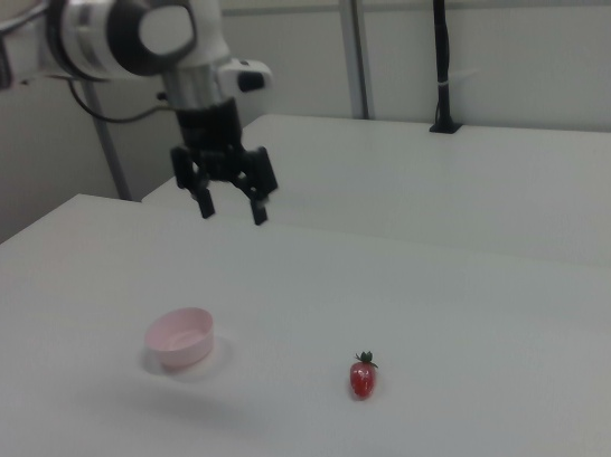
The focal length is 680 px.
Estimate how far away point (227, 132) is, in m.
0.835
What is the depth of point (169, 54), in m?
0.717
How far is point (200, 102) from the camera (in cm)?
80.1
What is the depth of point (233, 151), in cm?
85.0
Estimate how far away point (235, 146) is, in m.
0.849
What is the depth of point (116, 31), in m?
0.679
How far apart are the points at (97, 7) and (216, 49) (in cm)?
14.6
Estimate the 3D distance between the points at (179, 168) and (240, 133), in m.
0.110
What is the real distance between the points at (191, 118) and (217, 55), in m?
0.082
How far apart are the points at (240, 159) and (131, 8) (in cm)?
22.7
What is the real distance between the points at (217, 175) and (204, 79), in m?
0.136
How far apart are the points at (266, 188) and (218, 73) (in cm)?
15.0
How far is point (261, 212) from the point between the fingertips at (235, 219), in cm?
5.7
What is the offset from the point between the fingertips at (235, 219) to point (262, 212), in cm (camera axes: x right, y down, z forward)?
4.2, -0.6, -4.1
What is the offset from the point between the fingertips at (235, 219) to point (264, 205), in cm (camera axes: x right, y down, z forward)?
4.4, -1.6, -4.0
